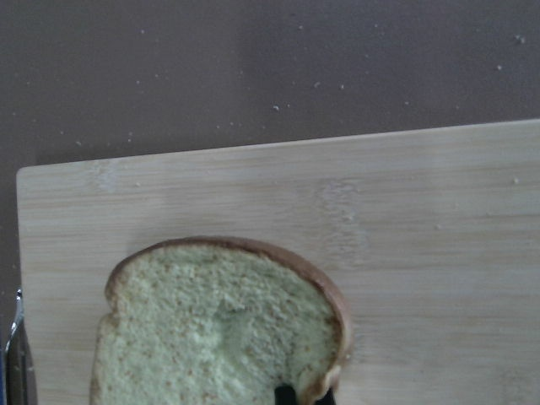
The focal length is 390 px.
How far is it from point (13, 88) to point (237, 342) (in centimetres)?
18.9

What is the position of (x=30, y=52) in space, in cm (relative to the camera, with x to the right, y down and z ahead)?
(-13.4, -8.3, 21.7)

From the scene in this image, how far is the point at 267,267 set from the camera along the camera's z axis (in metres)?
0.153

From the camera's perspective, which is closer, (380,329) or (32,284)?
(380,329)

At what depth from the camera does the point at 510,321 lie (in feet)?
0.499

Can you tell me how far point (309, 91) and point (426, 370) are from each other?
131 mm

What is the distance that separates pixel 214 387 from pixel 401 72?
156 mm

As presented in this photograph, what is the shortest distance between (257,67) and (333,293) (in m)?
0.111

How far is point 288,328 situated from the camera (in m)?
0.152

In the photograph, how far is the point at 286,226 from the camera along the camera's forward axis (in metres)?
0.171

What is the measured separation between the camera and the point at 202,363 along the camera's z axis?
0.159 metres

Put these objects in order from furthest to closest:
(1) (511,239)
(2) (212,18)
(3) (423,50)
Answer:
(2) (212,18) > (3) (423,50) > (1) (511,239)

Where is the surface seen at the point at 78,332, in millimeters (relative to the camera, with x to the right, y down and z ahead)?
(-95, 64, 191)

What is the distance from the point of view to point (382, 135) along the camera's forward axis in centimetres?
16.3

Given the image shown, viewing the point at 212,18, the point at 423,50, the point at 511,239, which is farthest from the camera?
the point at 212,18

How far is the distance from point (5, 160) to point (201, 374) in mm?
166

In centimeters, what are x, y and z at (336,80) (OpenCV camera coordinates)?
(3.0, -5.6, 18.0)

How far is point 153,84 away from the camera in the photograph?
0.659ft

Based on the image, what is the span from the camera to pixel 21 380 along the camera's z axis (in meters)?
0.212

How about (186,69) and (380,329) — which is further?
(186,69)

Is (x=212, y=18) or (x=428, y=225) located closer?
(x=428, y=225)

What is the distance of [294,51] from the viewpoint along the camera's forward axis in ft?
0.605

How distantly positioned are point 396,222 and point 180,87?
12.3 cm
